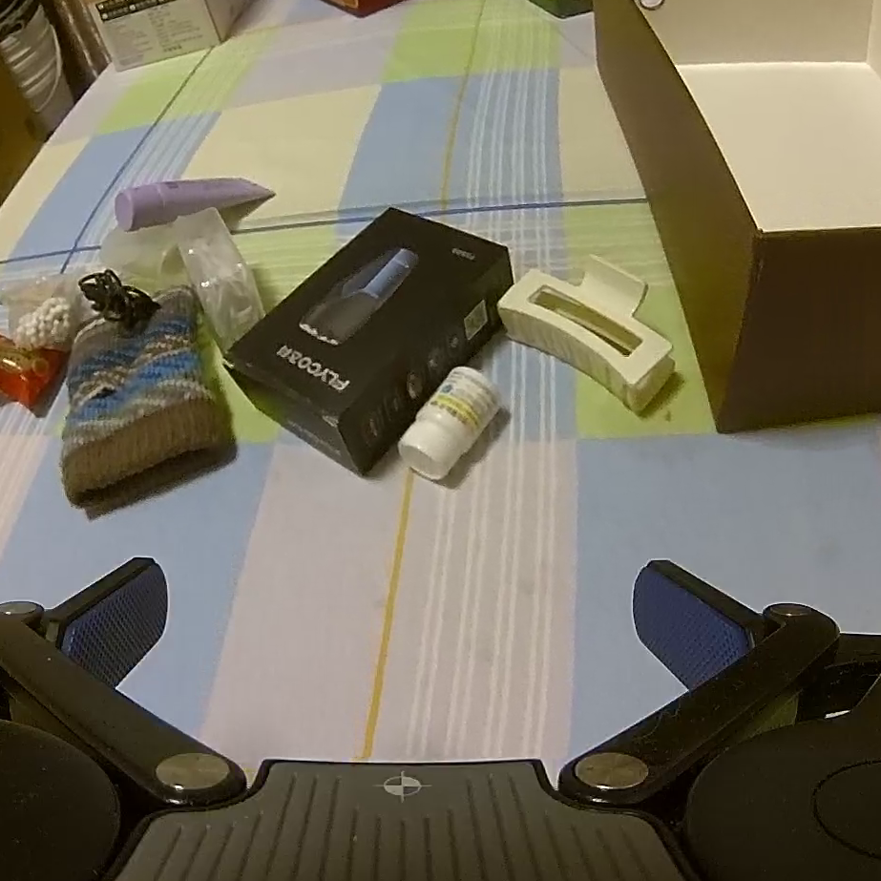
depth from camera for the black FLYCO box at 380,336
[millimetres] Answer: 316 mm
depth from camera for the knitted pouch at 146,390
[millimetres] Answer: 346 mm
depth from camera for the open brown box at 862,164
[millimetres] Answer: 384 mm
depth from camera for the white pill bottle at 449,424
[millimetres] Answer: 304 mm
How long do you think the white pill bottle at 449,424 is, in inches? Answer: 2.0 in
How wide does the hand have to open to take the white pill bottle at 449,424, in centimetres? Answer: 2.8 cm
